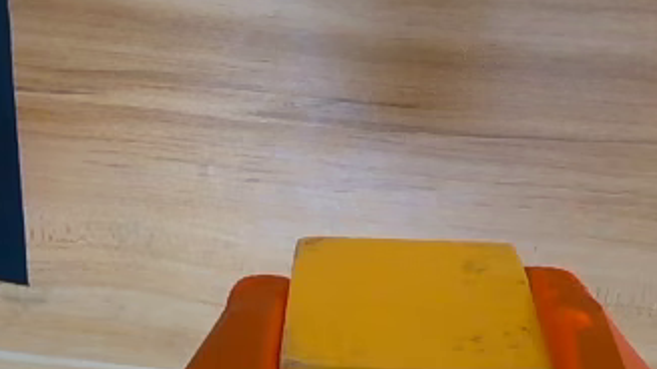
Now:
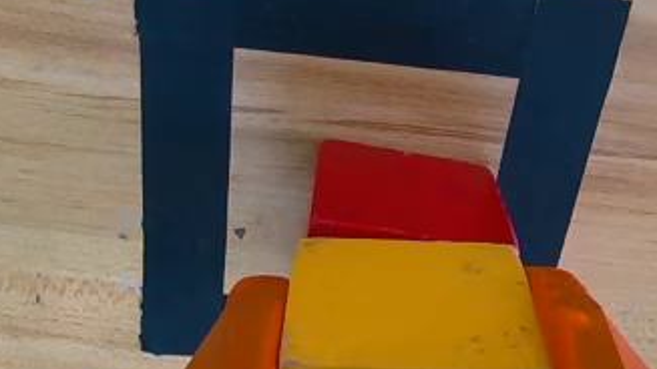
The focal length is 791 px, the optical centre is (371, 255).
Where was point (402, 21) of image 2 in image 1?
out of view
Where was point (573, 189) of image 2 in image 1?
[12, 120]
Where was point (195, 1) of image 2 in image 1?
out of view
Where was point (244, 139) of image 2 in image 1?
out of view
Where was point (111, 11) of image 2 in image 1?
out of view
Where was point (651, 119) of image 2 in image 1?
[50, 61]
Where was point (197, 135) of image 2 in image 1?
out of view
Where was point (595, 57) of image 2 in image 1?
out of view
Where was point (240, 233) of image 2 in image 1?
out of view
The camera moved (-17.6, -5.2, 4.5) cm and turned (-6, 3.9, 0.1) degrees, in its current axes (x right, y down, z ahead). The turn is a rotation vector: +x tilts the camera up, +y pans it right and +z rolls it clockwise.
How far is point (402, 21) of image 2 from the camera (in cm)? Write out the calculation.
Match in image 1: out of view, so can't triangulate
Depth by eye: about 16.6 cm
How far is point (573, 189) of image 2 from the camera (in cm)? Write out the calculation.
Match in image 1: (12, 120)
Lens distortion: small
Corrected for the turn = (12, 120) rotated by (6, -3.9, -0.1) degrees = (-65, 27)
Parallax in x = -65 - 573 = -638 px
Pixels from centre = -65 - 371 = -436 px
Depth = (focal length * move right - pixels from centre * move ahead) / parallax = (791 * (-17.6) - (-436) * 4.5) / (-638) = (-13921.6 - (-1962)) / (-638) = -11959.6 / (-638) = 18.7 cm
